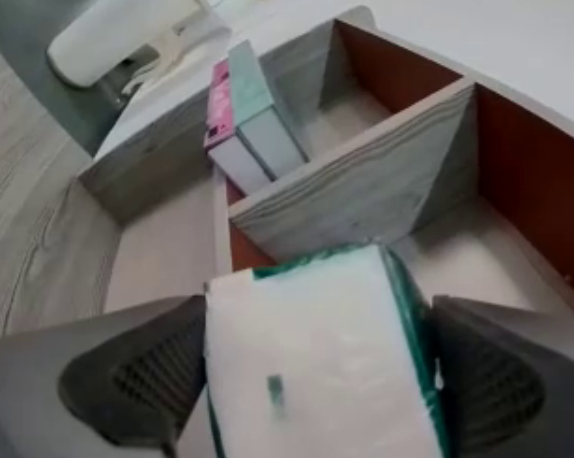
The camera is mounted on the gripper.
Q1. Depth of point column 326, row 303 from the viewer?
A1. 3.1 inches.

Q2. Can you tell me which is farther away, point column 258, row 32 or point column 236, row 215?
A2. Point column 258, row 32.

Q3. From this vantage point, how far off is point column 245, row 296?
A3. 3.6 inches.

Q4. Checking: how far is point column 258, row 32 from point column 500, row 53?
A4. 41.3 inches.

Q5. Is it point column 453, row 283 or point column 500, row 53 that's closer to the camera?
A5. Point column 453, row 283.

